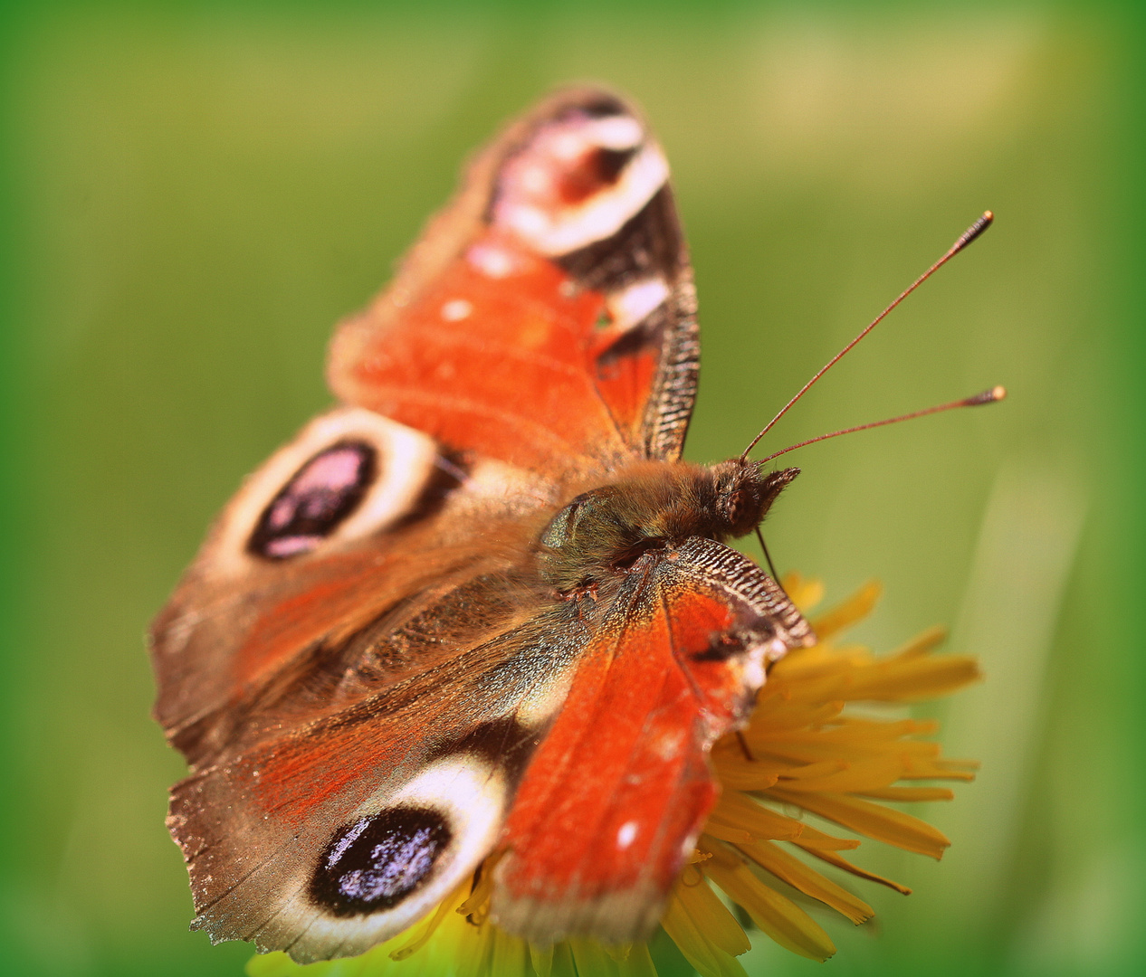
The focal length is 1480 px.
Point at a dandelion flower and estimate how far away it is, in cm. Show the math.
Location: (740, 827)
Endpoints: (253, 976), (974, 678)
Span in the image = √((974 − 253)² + (976 − 678)²) = 780 px
True span ≈ 4.1 cm
Depth = focal length × true span / span in the image = 1480 × 4.1 / 780 = 7.8 cm
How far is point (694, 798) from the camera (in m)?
0.06
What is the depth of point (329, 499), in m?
0.09
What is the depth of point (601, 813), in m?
0.06
